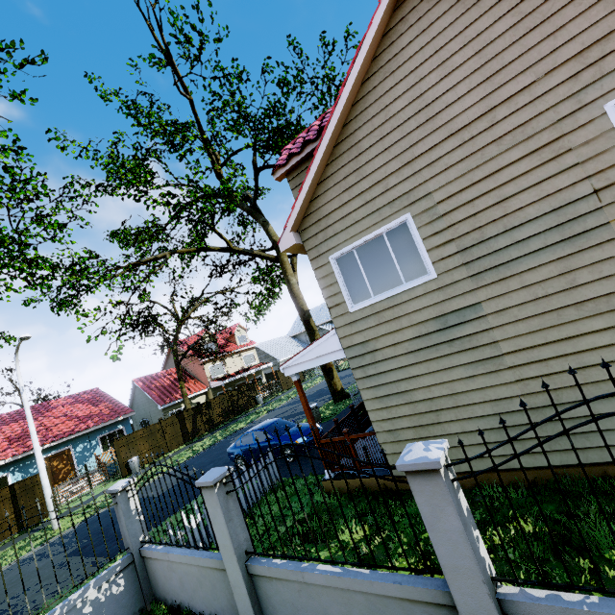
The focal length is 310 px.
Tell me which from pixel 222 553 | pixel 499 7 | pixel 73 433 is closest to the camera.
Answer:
pixel 222 553

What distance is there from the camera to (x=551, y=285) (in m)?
5.02

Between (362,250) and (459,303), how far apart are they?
225 cm

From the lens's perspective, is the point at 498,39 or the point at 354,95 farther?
the point at 354,95

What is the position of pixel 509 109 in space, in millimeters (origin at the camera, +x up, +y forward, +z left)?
(3290, 5098, -3353)

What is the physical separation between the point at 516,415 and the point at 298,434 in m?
7.94

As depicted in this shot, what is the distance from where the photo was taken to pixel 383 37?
6059 mm

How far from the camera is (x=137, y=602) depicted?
6086 mm

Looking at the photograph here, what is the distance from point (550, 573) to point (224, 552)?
436cm

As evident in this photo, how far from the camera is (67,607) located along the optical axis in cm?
532

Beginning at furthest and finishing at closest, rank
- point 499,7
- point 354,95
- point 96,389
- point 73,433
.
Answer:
point 96,389
point 73,433
point 354,95
point 499,7

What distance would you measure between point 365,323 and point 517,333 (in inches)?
110

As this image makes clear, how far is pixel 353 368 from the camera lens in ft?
23.3

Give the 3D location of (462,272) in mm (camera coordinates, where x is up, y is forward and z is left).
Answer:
(650, 5699, -2876)

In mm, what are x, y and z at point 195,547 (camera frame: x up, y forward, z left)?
(-4148, 5320, 1937)

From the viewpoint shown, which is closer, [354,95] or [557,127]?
[557,127]

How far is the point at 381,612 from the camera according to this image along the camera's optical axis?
3418 millimetres

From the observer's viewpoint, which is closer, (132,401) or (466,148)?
(466,148)

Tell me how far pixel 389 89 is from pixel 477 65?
1.53m

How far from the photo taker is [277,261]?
19984 mm

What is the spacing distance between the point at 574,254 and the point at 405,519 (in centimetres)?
547

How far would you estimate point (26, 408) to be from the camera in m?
15.1

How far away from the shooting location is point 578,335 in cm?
490
